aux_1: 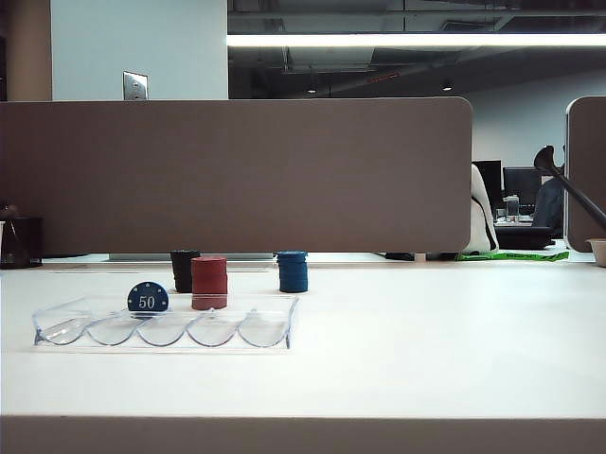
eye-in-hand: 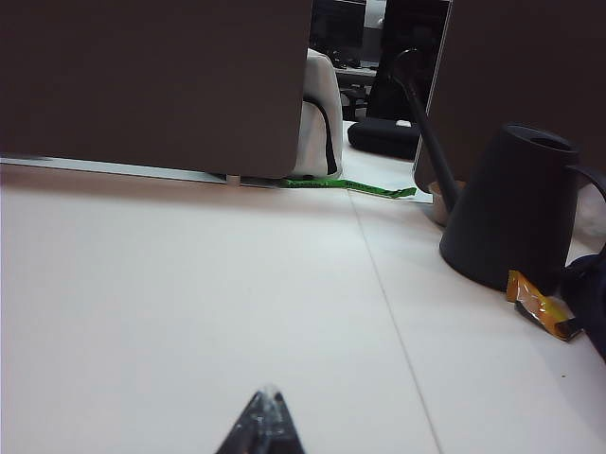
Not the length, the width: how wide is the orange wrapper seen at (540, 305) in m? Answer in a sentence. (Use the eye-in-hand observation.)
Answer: It's about 0.032 m across.
